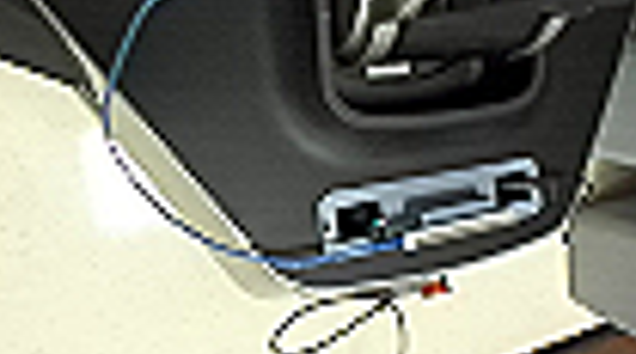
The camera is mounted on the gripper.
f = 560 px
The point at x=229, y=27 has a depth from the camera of 40.0 cm.
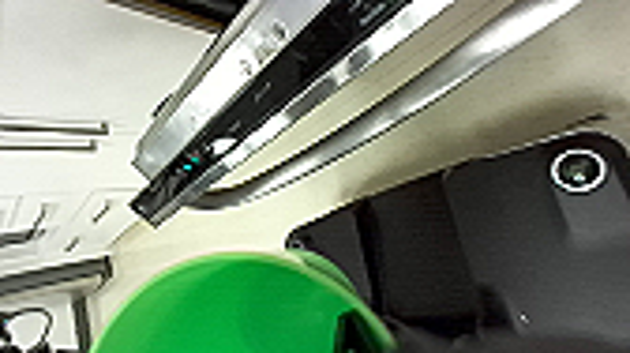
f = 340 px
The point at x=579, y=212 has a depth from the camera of 42.8 cm.
